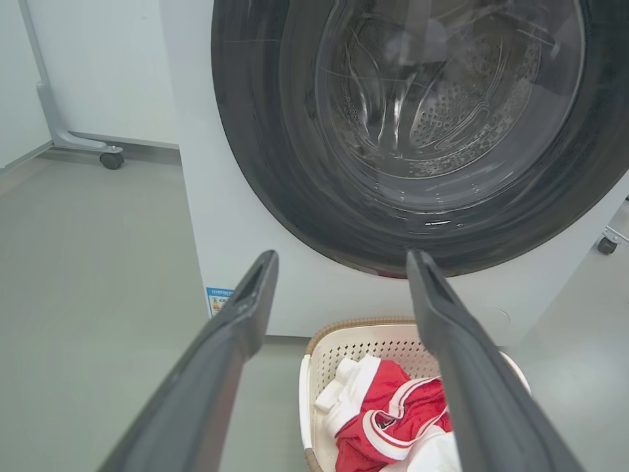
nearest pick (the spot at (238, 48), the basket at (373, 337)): The spot at (238, 48).
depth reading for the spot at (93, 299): 689 mm.
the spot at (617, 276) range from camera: 987 mm.
